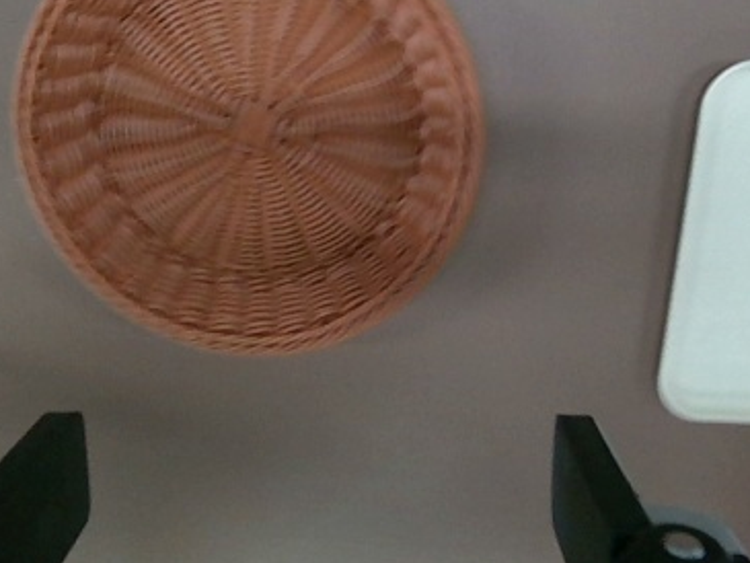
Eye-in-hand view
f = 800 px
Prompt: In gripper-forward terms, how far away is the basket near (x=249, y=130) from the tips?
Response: around 381 mm

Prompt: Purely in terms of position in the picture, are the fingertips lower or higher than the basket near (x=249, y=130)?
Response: lower

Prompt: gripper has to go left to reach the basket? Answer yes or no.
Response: yes

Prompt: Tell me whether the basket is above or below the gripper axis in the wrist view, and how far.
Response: up by 17 mm

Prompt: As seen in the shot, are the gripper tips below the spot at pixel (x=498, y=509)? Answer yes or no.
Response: no

